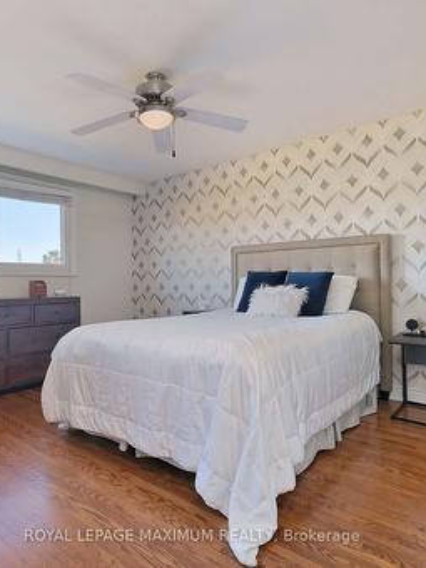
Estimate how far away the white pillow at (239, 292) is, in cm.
368.9
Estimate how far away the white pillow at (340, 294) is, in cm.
318.7
